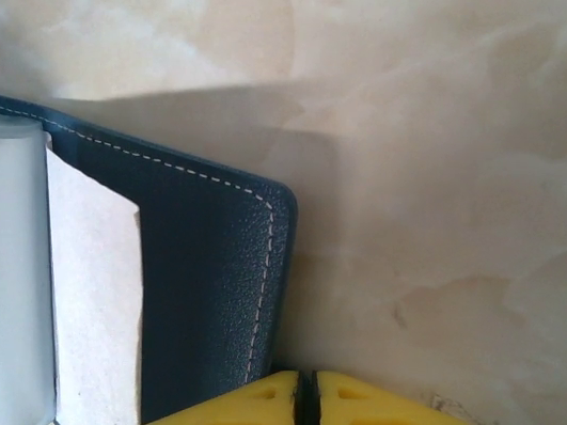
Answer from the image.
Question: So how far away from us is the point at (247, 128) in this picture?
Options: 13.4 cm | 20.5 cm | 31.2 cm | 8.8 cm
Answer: 8.8 cm

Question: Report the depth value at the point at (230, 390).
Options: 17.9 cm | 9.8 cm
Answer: 9.8 cm

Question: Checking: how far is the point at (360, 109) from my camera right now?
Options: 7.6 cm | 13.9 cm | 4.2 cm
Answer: 7.6 cm

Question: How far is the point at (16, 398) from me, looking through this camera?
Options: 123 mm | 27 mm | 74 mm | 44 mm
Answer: 123 mm

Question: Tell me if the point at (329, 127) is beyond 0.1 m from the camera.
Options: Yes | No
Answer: No

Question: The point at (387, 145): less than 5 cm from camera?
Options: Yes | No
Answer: No

